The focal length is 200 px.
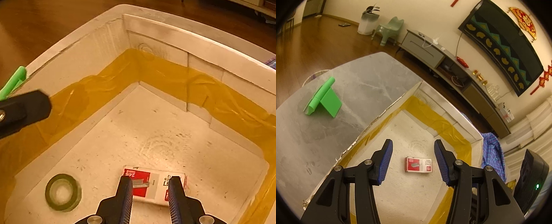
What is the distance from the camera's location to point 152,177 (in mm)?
207

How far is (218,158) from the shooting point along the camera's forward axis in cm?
22.1

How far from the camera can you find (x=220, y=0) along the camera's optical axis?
145.4 centimetres

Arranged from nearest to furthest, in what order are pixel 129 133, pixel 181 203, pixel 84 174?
pixel 181 203, pixel 84 174, pixel 129 133

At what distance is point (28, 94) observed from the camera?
0.348ft

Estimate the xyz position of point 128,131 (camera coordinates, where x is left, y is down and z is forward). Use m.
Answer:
(0.012, 0.025, 0.266)

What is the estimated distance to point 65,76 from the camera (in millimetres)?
208

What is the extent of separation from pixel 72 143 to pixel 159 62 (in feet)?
0.509

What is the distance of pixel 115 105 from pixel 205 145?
13.8 cm

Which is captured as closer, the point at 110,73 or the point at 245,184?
the point at 245,184

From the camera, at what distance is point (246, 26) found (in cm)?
118.8

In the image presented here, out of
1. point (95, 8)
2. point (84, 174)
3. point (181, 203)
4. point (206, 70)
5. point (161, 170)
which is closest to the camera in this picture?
point (181, 203)

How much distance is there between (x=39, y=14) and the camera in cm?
195.2

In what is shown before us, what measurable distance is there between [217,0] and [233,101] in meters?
1.706

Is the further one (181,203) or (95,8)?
(95,8)

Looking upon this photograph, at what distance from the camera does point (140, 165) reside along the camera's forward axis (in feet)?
0.767

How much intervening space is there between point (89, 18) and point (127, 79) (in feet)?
5.072

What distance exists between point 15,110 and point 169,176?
6.50 inches

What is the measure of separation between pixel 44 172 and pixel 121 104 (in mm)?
145

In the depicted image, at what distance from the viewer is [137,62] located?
0.268 metres

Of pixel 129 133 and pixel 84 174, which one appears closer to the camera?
pixel 84 174

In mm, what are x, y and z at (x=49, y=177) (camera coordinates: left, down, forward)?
(120, 85, 243)

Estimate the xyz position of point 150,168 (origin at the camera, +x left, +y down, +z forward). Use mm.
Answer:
(-15, 66, 229)
